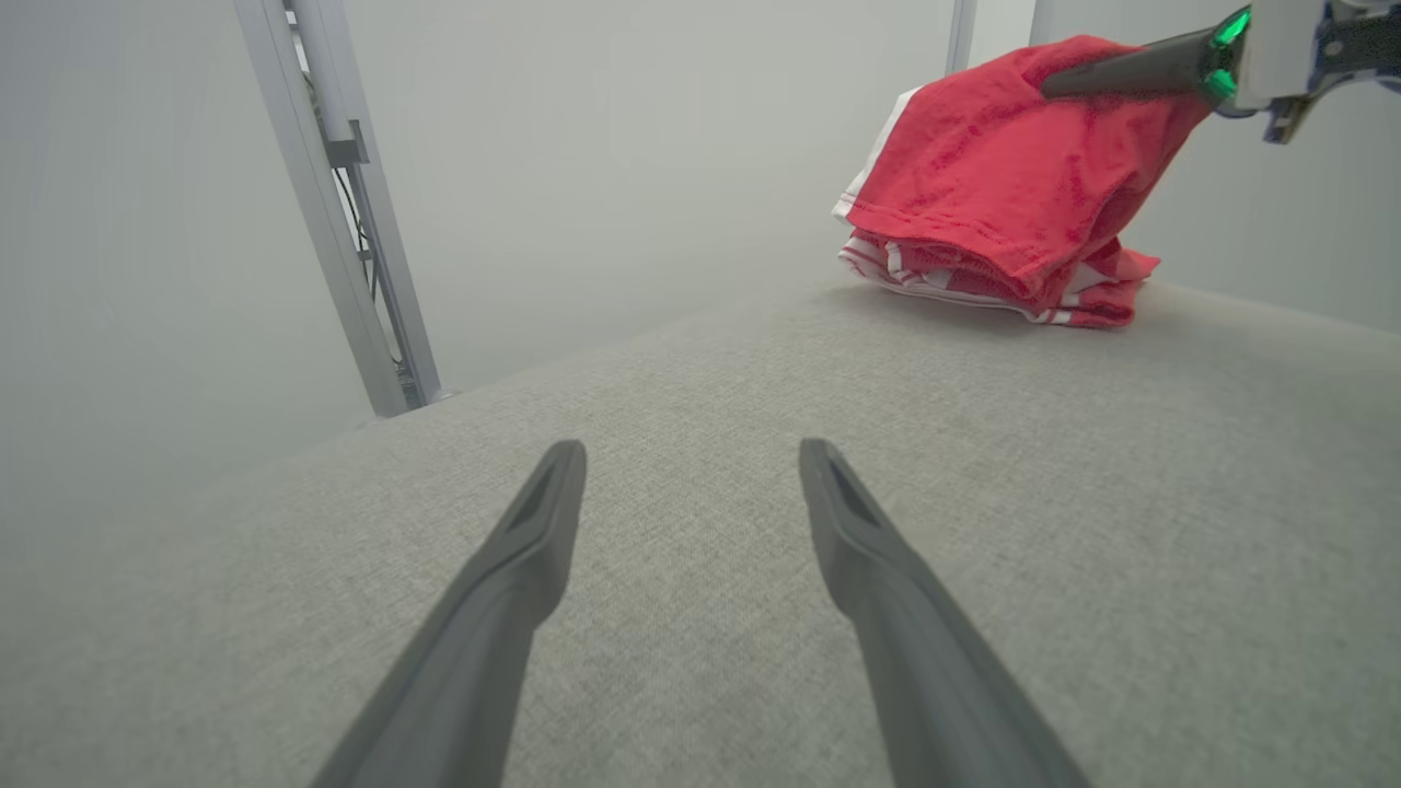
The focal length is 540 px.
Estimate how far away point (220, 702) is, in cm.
11.6
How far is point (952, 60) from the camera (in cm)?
91.5
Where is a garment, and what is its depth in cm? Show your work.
Position in the image: (1008, 198)
Edges: (878, 138), (1147, 198)
Apparent span = sqrt((1147 - 878)**2 + (198 - 138)**2) = 276 px
True span ~ 15.0 cm
Distance = focal length * true span / apparent span = 540 * 15.0 / 276 = 29.3 cm
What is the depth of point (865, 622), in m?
0.076
